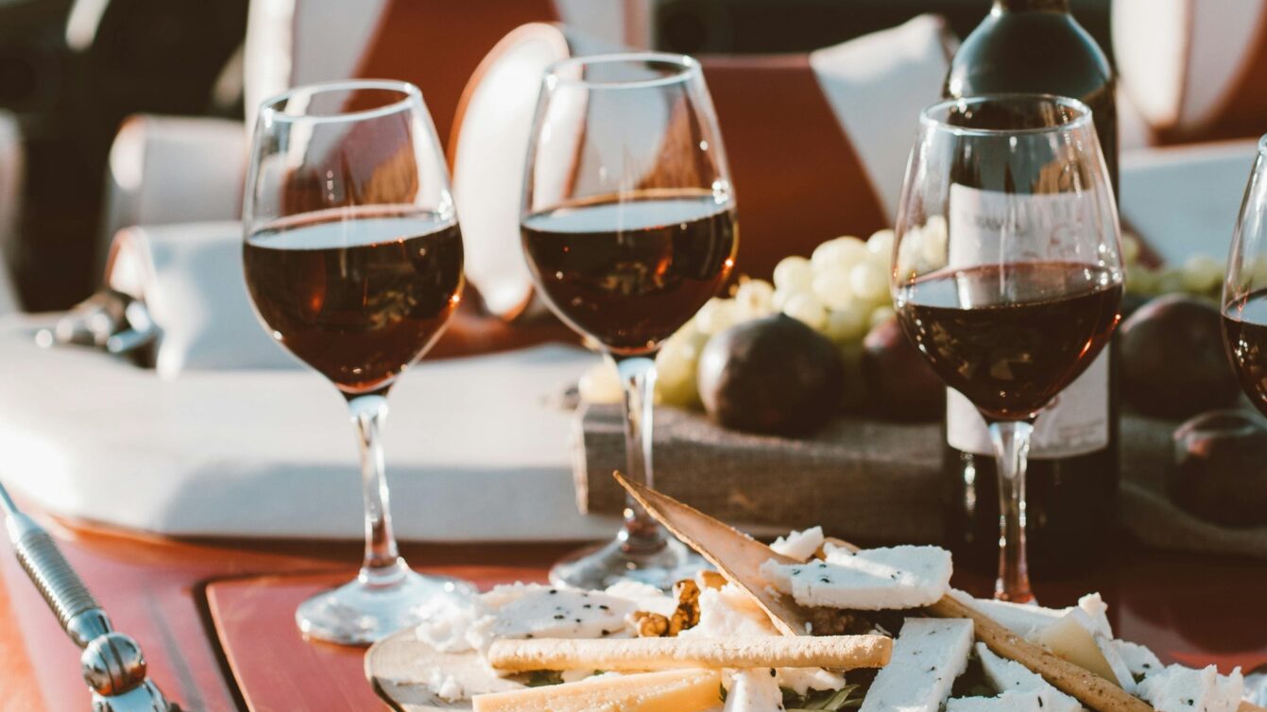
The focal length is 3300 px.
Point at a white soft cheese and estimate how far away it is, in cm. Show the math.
Pixel: (528, 618)
Opposite edges: (419, 627), (634, 607)
Size in the image = √((634 − 419)² + (627 − 607)²) = 216 px
Actual size ≈ 7.5 cm
Depth = focal length × actual size / size in the image = 3300 × 7.5 / 216 = 114.6 cm
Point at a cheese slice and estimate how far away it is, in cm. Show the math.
Pixel: (699, 653)
Opposite edges: (487, 658), (888, 649)
Size in the image = √((888 − 487)² + (658 − 649)²) = 401 px
Actual size ≈ 13.0 cm
Depth = focal length × actual size / size in the image = 3300 × 13.0 / 401 = 107.0 cm
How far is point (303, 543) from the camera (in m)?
1.372
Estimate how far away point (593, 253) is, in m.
1.260
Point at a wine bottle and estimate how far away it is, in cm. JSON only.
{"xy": [1074, 68], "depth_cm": 130.9}
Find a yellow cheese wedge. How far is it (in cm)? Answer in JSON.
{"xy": [586, 711], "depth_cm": 107.0}
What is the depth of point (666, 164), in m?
1.278
